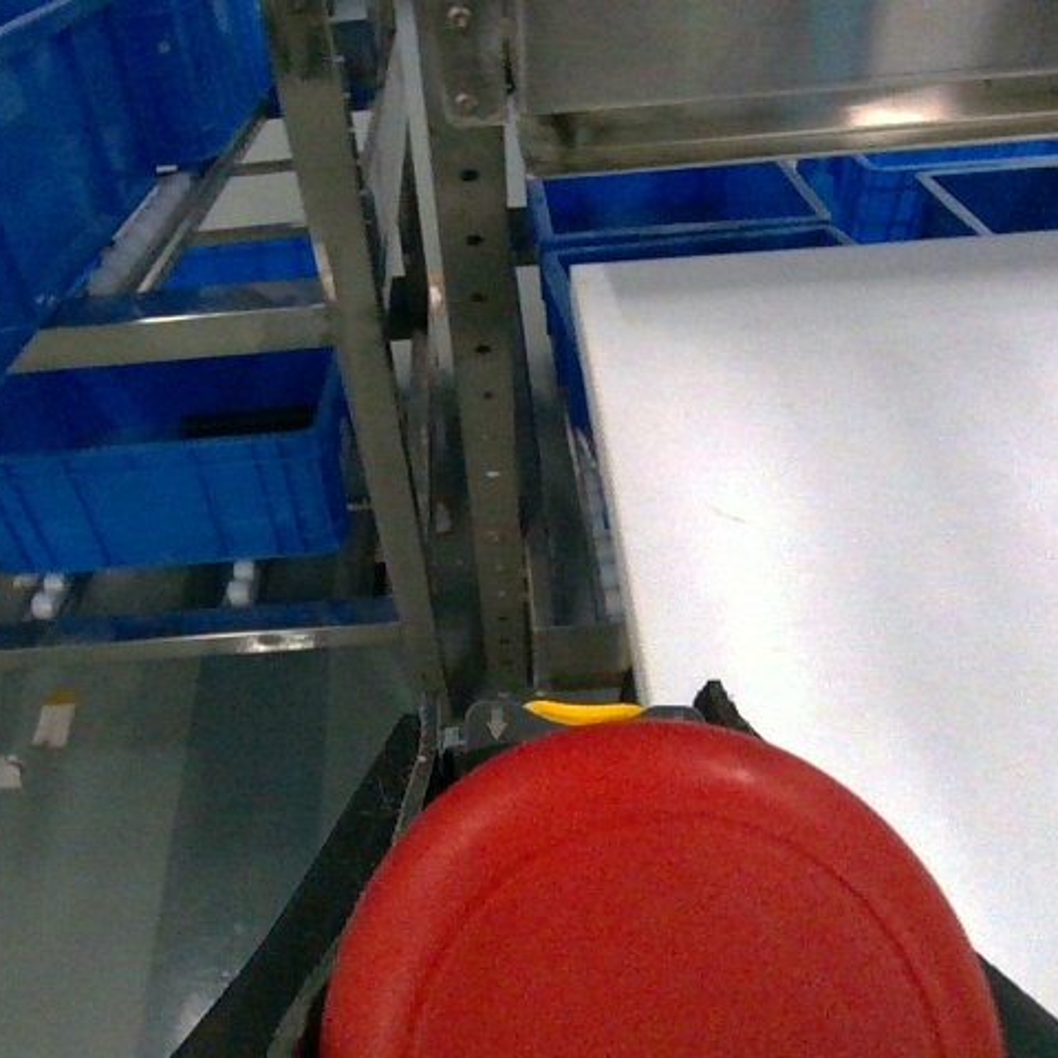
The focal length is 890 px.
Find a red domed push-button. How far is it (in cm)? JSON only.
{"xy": [646, 887], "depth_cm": 6.1}
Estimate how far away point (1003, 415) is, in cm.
44.2
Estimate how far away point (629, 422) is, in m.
0.450
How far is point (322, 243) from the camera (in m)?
0.601
